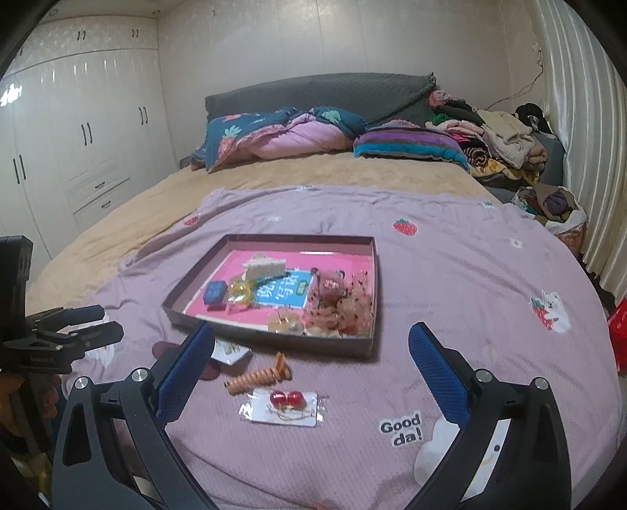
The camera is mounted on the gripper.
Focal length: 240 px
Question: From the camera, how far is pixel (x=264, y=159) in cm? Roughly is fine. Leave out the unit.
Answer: 138

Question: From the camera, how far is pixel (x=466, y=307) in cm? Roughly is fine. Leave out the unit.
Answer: 30

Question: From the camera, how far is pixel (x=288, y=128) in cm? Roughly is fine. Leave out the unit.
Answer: 129

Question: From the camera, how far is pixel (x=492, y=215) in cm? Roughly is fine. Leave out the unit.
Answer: 52

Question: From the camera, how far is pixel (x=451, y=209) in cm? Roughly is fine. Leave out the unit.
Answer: 57

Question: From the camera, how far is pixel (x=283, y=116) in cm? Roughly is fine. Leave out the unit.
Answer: 128

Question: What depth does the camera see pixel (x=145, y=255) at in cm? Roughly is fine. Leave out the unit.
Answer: 49

